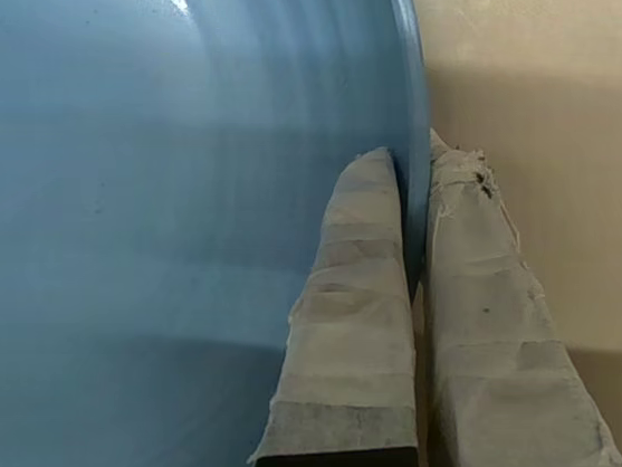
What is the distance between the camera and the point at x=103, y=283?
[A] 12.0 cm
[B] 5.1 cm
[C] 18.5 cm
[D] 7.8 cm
C
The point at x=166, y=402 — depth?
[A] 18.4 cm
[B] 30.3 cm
A
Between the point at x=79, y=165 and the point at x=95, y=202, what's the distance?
1.0 cm
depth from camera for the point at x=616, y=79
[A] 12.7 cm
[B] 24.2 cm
A
